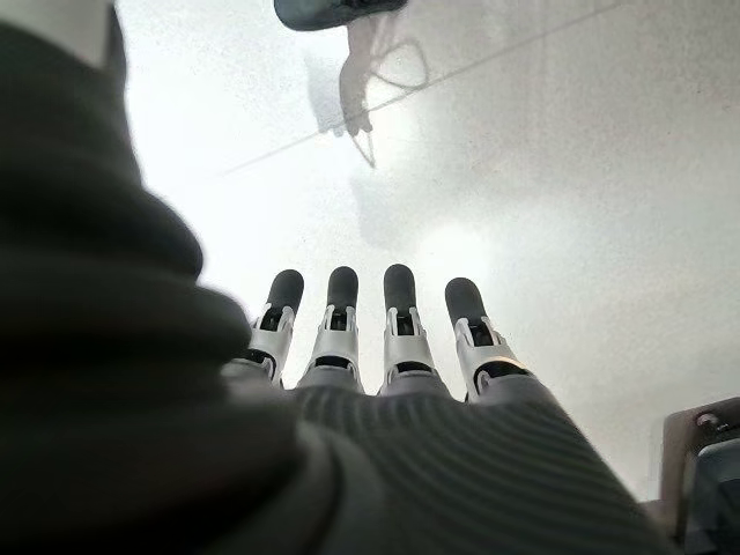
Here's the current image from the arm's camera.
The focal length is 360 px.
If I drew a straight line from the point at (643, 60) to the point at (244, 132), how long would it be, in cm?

50.9 cm.

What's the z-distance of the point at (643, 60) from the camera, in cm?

46.1 cm.

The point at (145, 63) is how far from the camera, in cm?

46.8 cm.

